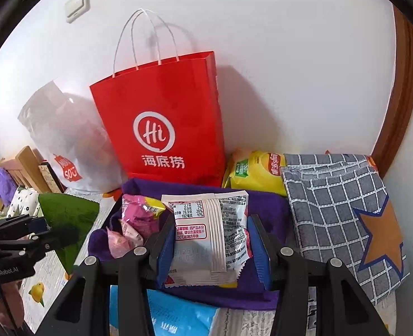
Tell me the distance from the camera to the white packet at <209, 233>. Report lengths in m.
0.102 m.
is the point at <249, 92> further away than 0.43 m from cam
no
Depth estimate for the point at <218, 30>, please. Report lengths in m.
0.247 m or so.
Along the viewing direction, how far away is the point at <206, 205> (m)?
About 0.114 m from the camera.
How far into the scene is the point at <150, 59>, counting from the camera (m)?
Approximately 0.300 m.
Tell me how far into the scene the point at <89, 70> sits, measured from the camera. Report lengths in m.
0.311 m, roughly.
